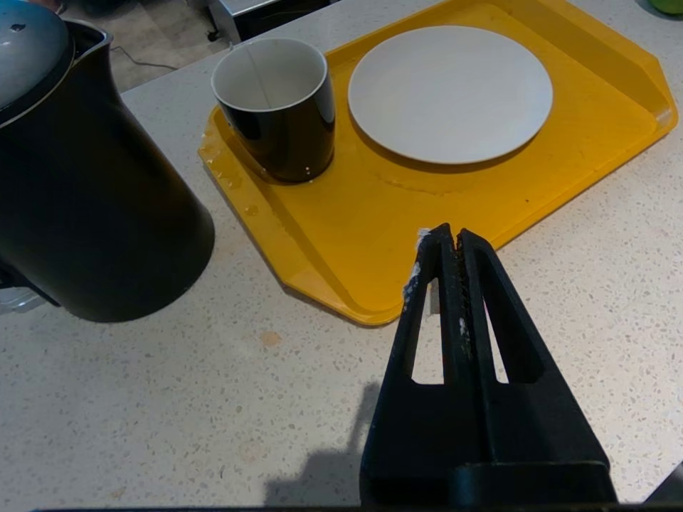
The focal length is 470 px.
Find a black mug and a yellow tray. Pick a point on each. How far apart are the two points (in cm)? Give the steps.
Black mug: at (270, 77), depth: about 40.0 cm
Yellow tray: at (334, 226), depth: about 40.1 cm
Difference across the image: about 14.0 cm
Depth difference = 40.1 - 40.0 = 0.1 cm
Distance = sqrt(difference across the image^2 + depth difference^2) = sqrt(14.0^2 + 0.1^2) = 14.0 cm
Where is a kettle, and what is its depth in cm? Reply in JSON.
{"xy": [84, 221], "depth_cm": 28.3}
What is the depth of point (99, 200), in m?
0.28
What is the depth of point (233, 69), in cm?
37.2
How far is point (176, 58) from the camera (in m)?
1.81
